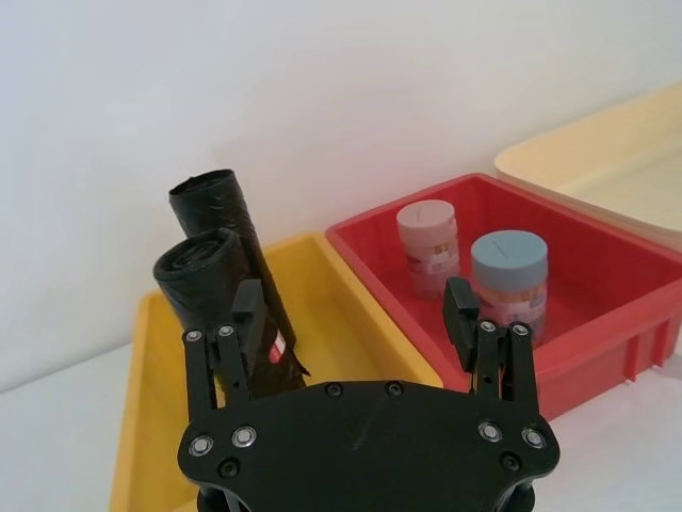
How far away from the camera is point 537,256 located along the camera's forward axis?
288 millimetres

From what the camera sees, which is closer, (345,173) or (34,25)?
(34,25)

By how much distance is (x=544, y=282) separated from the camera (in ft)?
0.978

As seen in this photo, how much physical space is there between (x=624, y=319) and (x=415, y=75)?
1.045 ft

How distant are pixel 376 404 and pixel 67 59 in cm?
36.7

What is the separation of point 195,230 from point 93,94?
0.517 feet

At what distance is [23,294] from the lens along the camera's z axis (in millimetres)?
393

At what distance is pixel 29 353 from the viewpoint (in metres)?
0.422

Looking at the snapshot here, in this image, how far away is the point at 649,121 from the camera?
1.806 ft

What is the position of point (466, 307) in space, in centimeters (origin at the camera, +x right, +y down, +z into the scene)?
(4.8, 1.9, 15.9)

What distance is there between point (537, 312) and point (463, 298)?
0.578 feet

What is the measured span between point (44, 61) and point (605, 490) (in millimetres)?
485

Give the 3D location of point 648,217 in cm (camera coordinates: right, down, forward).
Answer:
(34.7, -4.5, 46.6)

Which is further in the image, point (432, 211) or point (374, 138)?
point (374, 138)

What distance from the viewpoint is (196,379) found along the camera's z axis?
0.136 m

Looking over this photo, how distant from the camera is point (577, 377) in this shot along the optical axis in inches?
10.23

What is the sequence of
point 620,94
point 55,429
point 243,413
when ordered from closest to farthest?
point 243,413, point 55,429, point 620,94

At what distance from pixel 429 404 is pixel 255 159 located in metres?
0.345

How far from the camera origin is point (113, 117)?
0.353 meters

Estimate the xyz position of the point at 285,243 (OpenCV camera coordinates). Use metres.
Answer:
(-0.056, -0.014, 0.427)

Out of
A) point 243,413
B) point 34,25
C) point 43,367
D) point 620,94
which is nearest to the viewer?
point 243,413

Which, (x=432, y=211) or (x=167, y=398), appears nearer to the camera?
(x=167, y=398)

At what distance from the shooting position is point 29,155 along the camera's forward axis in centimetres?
33.7
